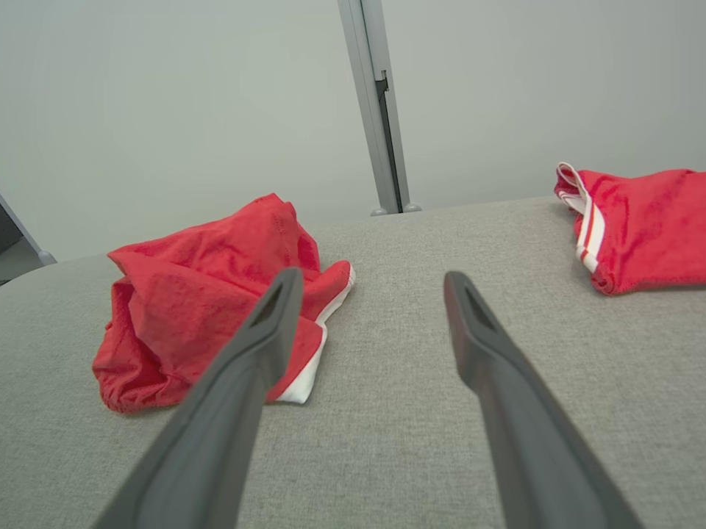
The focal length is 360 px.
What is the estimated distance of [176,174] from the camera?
802 millimetres

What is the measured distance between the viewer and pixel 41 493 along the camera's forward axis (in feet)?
0.755

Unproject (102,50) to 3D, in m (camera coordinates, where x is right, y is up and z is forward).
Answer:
(-0.472, 0.405, 0.682)

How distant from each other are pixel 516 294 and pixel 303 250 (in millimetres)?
178

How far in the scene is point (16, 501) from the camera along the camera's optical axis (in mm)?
230

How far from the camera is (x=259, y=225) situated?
264 mm

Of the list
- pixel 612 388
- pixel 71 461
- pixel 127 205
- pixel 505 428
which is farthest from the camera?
pixel 127 205

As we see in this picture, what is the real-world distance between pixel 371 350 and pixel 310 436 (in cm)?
7.0

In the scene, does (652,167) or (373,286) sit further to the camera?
(652,167)

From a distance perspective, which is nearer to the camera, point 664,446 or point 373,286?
point 664,446

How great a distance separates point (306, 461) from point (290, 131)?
0.622 metres

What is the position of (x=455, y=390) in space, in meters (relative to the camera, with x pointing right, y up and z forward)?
(0.063, -0.077, 0.216)

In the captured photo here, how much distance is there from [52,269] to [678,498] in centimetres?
75.7

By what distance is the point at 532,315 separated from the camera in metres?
0.250

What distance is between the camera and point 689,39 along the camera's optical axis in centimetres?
48.0

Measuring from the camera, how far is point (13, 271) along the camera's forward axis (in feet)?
5.661

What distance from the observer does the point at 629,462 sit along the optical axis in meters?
0.164

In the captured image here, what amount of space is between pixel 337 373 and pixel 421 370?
5.7cm

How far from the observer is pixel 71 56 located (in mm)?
699

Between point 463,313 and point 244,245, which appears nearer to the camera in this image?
point 463,313

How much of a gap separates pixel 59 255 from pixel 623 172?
1.385m

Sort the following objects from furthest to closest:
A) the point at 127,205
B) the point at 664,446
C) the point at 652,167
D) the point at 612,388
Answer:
1. the point at 127,205
2. the point at 652,167
3. the point at 612,388
4. the point at 664,446

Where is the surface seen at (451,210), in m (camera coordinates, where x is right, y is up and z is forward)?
(0.121, 0.067, 0.431)
